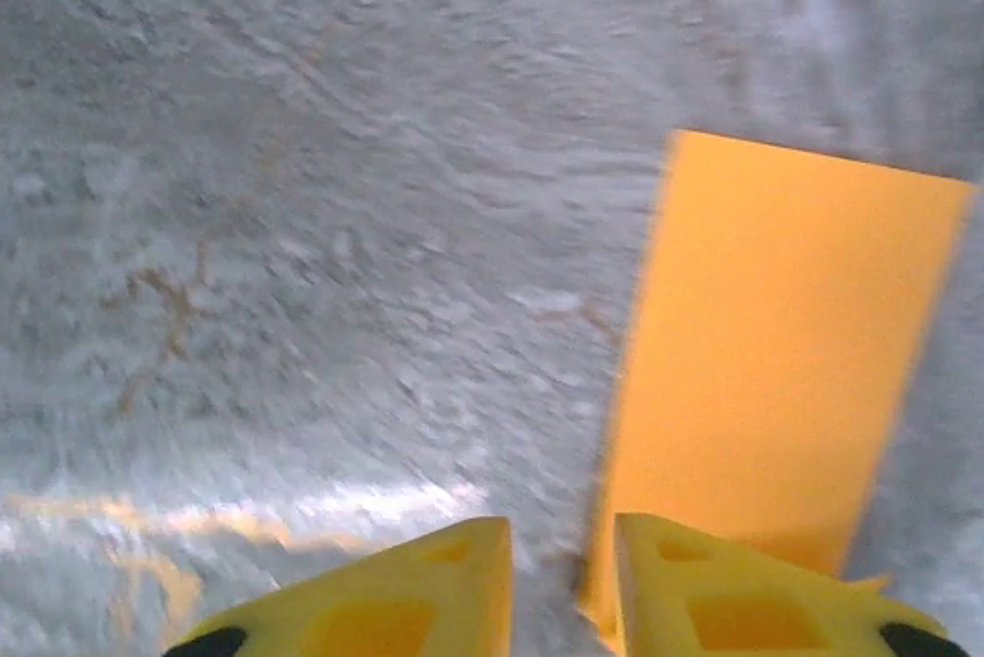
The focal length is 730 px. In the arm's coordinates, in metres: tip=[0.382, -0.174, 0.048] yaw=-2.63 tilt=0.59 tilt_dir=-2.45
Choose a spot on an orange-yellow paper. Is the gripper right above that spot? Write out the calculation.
Orange-yellow paper: at (785, 304)
Going straight down, the gripper lands at: (445, 435)
Error right in the image ≈ 0.080 m
Error up in the image ≈ 0.006 m
Image right, in the arm's axes = (cos(yaw), sin(yaw)) = (cos(-2.63), sin(-2.63)) = (-0.872, -0.490)
Image up, in the arm's axes = (-sin(yaw), cos(yaw)) = (0.490, -0.872)
Move = error right × image right + error up × image up = 0.080 × (-0.872, -0.490) + 0.006 × (0.490, -0.872) = (-0.067, -0.044) m
New position = tip + move = (0.382, -0.174) + (-0.067, -0.044) = (0.315, -0.218) m
Length of the move = √((-0.067)² + (-0.044)²) = 0.080 m
Lined up (within 0.02 m)? 0.080 ≥ 0.02, so no
